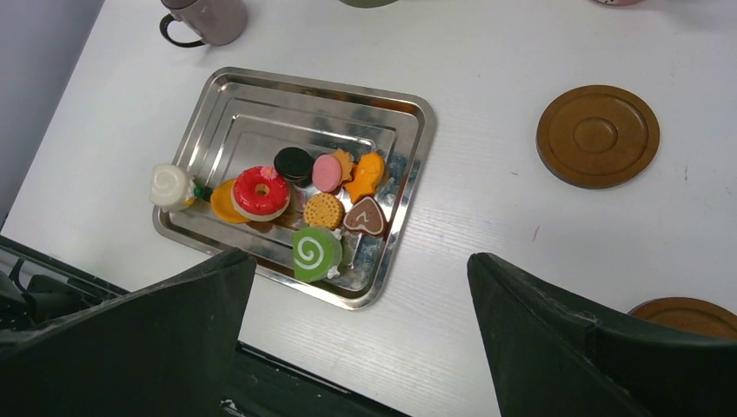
**Q: distance between the spot at <460, 58> and the spot at <461, 385> in millimetres?**
Around 364 mm

**Q: distance between the spot at <666, 149> and the spot at <246, 391> in millimetres?**
Around 513 mm

**Q: distance between the spot at <416, 216> and the spot at <258, 226> in millimetres?**
Around 201 mm

**Hey, which is nearer the camera, the spot at <461, 385> or the spot at <460, 58>?**
The spot at <461, 385>

